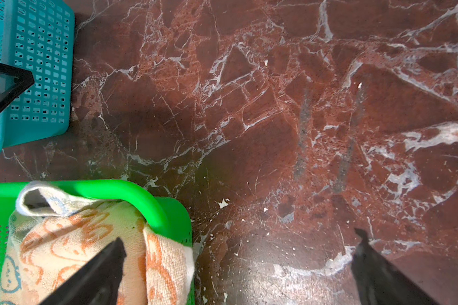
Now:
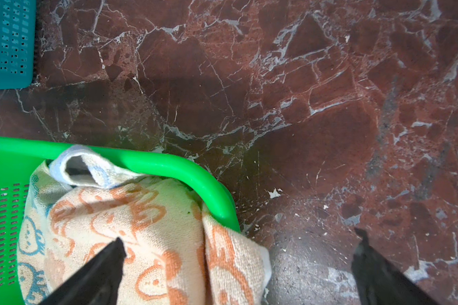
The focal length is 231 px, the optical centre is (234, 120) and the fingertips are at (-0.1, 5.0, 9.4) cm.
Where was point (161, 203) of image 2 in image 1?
[110, 222]
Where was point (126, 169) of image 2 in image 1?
[80, 197]
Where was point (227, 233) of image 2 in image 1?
[157, 238]
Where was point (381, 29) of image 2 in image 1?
[290, 52]
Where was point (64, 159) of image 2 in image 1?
[22, 194]
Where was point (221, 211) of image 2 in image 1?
[155, 221]
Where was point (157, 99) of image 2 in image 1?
[120, 132]
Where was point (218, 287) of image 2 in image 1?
[149, 285]
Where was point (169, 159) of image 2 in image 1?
[115, 183]
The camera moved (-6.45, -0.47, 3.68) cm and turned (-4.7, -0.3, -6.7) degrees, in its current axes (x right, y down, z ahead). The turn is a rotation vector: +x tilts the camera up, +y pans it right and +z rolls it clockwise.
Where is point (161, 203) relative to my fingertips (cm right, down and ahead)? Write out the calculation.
Same point in image 1: (110, 222)
Lens distortion: small
With the camera's turn undone = (110, 222) rotated by (4.7, 0.3, 6.7) degrees = (106, 186)
Parallax in x = 106 - 161 = -55 px
Pixels from centre = 106 - 234 = -128 px
Depth = (focal length * move right - pixels from centre * move ahead) / parallax = (231 * (-6.45) - (-128) * 3.68) / (-55) = (-1489.95 - (-471.04)) / (-55) = -1018.91 / (-55) = 18.5 cm
Right of the camera ≈ -5.8 cm
Down from the camera ≈ 6.2 cm
From the fingertips = (right, down, depth) - fingertips = (-5.8, 6.2, 18.5) - (-0.1, 5.0, 9.4) = (-5.7, 1.2, 9.1) cm
Between the fingers? no
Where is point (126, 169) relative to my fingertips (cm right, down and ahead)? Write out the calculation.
Same point in image 1: (80, 197)
Lens distortion: small
With the camera's turn undone = (80, 197) rotated by (4.7, 0.3, 6.7) degrees = (78, 158)
Parallax in x = 78 - 126 = -48 px
Pixels from centre = 78 - 234 = -156 px
Depth = (focal length * move right - pixels from centre * move ahead) / parallax = (231 * (-6.45) - (-156) * 3.68) / (-48) = (-1489.95 - (-574.08)) / (-48) = -915.87 / (-48) = 19.1 cm
Right of the camera ≈ -9.0 cm
Down from the camera ≈ 3.8 cm
From the fingertips = (right, down, depth) - fingertips = (-9.0, 3.8, 19.1) - (-0.1, 5.0, 9.4) = (-8.9, -1.2, 9.7) cm
Between the fingers? no
